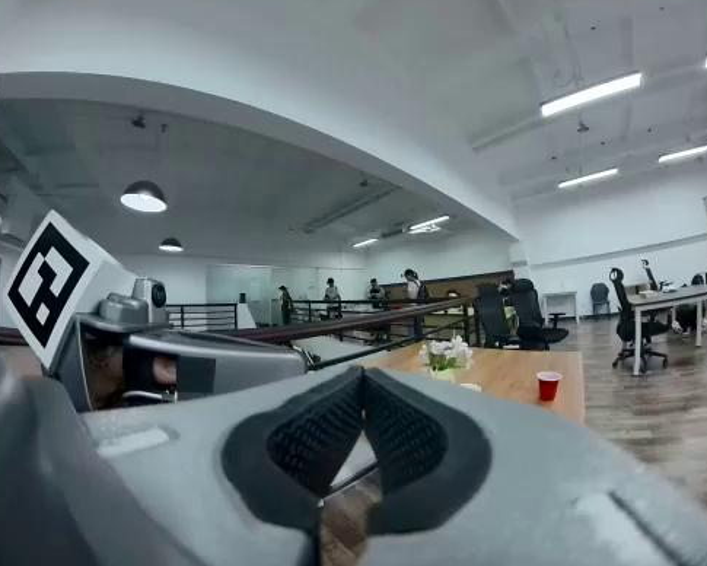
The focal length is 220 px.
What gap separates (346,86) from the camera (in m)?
1.431

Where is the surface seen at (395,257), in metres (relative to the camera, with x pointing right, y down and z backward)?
(1.308, -0.780, -6.673)

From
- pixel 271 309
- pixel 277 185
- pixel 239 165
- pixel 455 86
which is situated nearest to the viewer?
pixel 455 86

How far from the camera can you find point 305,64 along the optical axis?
118.2cm

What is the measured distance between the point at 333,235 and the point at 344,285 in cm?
165.7

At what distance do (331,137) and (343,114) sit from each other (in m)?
0.301

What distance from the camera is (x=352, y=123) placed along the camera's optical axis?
143.4cm

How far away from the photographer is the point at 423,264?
21.653 ft

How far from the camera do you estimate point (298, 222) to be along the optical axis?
256.48 inches

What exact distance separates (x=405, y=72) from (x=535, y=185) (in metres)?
4.252

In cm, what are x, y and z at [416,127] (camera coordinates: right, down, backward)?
(69.7, -172.1, -204.2)

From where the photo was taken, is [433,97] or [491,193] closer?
[433,97]

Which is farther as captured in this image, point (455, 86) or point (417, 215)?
point (417, 215)

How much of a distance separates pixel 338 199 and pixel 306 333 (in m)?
4.544

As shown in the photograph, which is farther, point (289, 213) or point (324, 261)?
point (324, 261)

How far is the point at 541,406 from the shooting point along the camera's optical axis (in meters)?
0.504

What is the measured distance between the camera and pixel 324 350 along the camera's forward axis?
480.4cm

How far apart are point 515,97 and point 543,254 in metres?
3.943

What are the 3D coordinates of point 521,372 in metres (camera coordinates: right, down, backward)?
(0.700, 0.398, -0.772)

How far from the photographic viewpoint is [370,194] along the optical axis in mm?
4804

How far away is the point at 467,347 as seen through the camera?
2.537ft

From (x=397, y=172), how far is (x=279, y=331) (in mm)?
1618

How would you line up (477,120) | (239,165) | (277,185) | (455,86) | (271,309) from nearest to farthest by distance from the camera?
(455,86) < (477,120) < (239,165) < (277,185) < (271,309)
